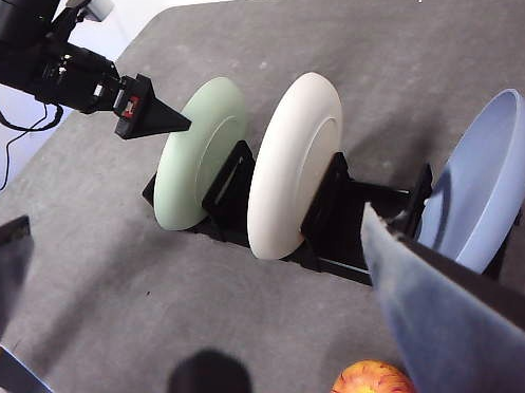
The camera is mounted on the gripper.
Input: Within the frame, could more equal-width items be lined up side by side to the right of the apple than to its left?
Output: no
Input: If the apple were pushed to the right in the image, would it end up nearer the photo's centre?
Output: no
